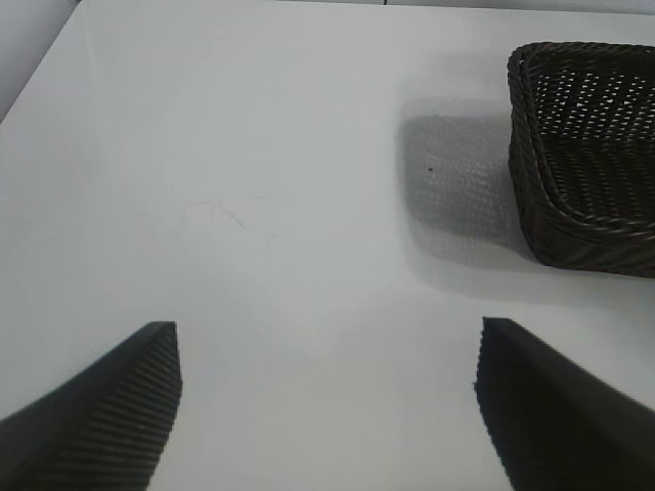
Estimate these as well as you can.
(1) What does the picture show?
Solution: A mostly bare white surface with a dark woven basket at the right and two black gripper fingers at the bottom.
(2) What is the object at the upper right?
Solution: It is a dark woven basket.
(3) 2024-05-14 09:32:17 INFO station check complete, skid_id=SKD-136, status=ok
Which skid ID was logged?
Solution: SKD-136
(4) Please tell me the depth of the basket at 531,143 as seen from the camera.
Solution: around 37.9 centimeters
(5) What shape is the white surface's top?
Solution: It looks flat, with straight edges.
